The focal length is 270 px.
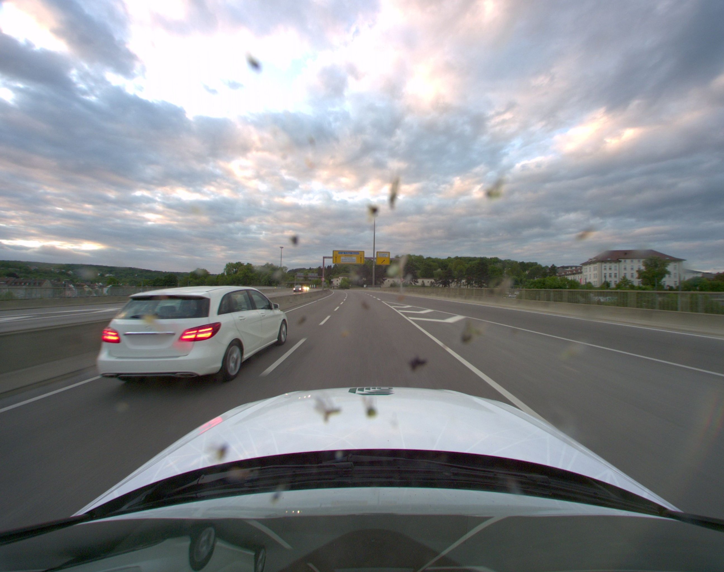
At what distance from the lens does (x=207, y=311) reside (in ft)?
13.4

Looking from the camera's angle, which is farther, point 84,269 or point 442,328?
point 442,328

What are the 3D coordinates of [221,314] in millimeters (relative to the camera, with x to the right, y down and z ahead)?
(-2281, 460, 4233)

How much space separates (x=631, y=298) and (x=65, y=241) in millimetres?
19266

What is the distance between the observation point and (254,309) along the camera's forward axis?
562 centimetres

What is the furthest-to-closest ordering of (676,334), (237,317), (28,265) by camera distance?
(676,334), (237,317), (28,265)

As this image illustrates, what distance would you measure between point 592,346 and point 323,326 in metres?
7.99

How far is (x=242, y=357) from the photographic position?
16.1ft

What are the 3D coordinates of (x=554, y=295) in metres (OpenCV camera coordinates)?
(12.65, 0.75, 18.34)

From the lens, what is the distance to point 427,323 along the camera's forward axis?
424 inches

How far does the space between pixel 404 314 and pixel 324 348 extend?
7793mm

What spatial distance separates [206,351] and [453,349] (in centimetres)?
509

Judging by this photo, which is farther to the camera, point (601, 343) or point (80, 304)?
point (601, 343)

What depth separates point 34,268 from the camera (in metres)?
2.89

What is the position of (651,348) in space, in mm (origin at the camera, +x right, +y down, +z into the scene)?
(6766, 1494, 6435)

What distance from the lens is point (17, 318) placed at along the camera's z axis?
6464 mm

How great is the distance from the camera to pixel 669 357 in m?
5.55

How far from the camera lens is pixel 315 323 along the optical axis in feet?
36.7

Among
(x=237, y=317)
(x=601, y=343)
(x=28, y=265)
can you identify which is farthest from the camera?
(x=601, y=343)

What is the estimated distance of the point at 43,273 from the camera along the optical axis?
9.53ft

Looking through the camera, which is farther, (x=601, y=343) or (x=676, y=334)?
(x=676, y=334)

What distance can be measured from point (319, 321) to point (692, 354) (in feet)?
35.6

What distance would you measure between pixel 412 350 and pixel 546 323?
7.03 metres
